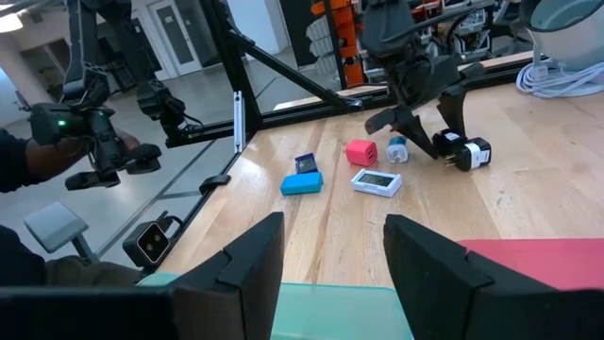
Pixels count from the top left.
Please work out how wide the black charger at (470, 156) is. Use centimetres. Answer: 3.3 cm.
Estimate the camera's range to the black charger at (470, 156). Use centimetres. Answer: 39.0 cm.
